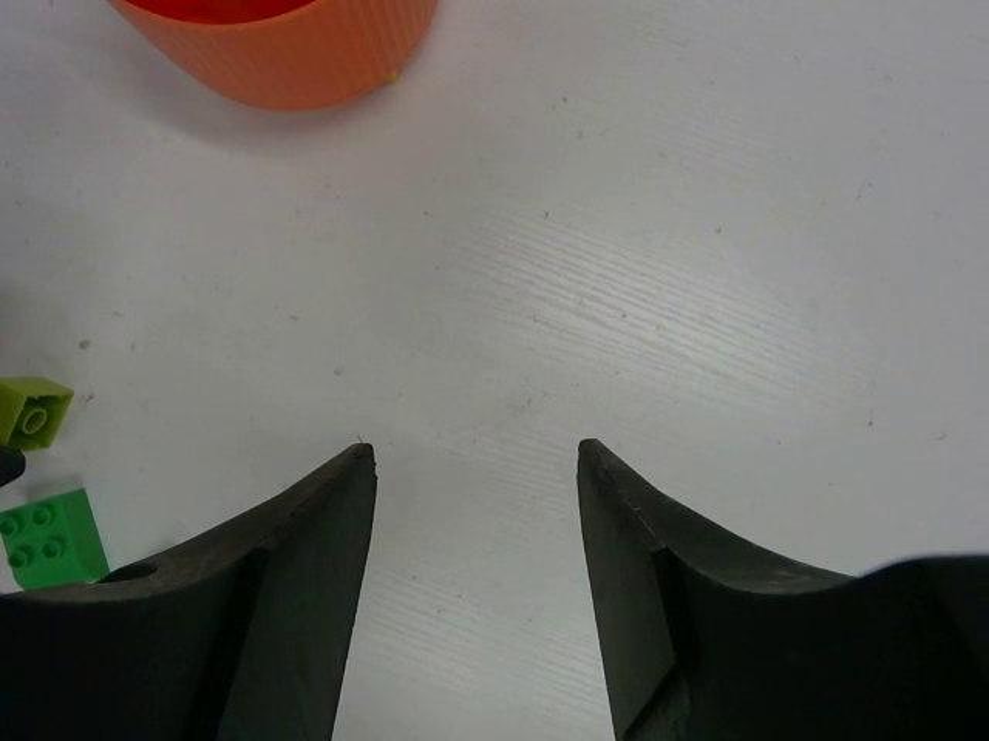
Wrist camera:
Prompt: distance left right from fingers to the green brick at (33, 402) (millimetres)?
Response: left by 214 mm

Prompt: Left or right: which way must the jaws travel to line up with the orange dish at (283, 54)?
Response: left

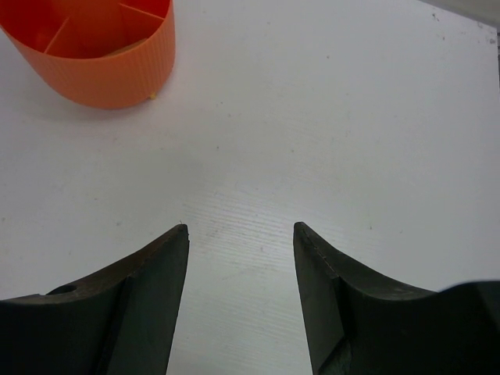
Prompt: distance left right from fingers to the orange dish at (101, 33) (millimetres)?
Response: left by 130 mm

